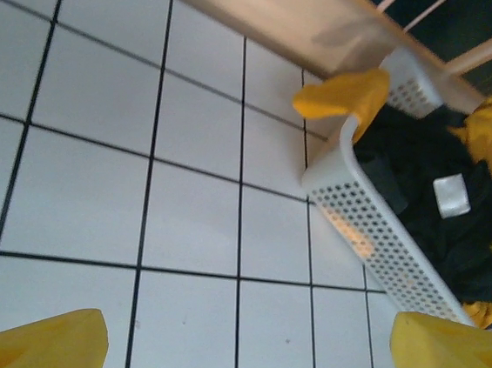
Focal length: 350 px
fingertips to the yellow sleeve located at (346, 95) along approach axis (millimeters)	298
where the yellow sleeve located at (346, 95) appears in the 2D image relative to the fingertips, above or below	above
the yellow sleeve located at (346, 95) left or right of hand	right
